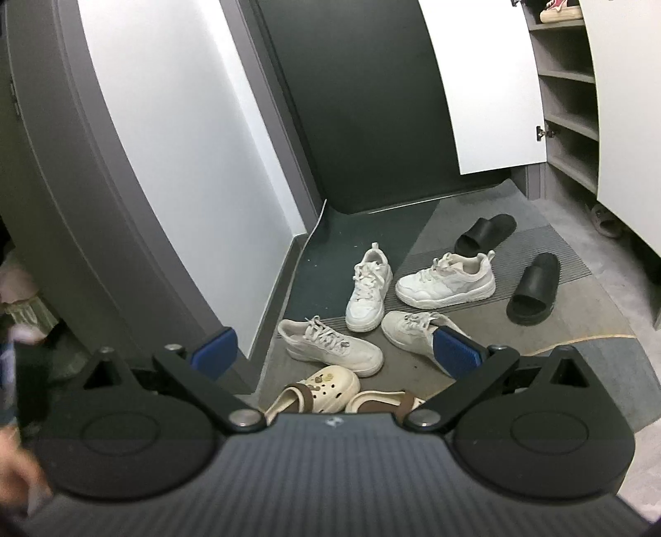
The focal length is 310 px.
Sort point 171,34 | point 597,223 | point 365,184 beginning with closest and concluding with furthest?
1. point 171,34
2. point 597,223
3. point 365,184

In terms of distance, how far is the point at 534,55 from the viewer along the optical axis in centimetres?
75.9

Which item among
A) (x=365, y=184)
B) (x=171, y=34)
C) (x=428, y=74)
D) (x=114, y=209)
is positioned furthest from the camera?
(x=365, y=184)

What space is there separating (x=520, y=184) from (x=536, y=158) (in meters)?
0.16

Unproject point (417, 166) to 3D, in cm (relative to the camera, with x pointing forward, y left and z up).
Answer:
(126.8, -35.8, 39.7)

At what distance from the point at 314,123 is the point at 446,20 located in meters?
0.69

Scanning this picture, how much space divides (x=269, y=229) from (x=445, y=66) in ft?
2.83

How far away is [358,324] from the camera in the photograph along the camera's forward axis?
795mm

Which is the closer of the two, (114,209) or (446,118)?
(114,209)

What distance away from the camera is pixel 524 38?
730 mm

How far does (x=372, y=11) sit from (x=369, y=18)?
0.107 ft

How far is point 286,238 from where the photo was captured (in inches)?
48.84

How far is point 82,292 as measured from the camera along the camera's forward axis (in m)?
0.72

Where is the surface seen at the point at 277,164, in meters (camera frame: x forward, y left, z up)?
(1.138, 0.222, 0.360)

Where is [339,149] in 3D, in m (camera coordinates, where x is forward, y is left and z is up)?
(1.276, -0.021, 0.465)

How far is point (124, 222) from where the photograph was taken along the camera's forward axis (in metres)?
0.48

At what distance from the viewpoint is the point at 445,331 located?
11.8 centimetres

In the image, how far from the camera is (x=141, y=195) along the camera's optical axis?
1.668ft

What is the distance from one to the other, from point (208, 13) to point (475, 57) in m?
0.97

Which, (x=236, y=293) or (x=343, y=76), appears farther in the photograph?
(x=343, y=76)

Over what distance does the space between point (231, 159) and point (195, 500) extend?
99.5 centimetres

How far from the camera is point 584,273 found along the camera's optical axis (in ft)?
2.26

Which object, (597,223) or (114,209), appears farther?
(597,223)
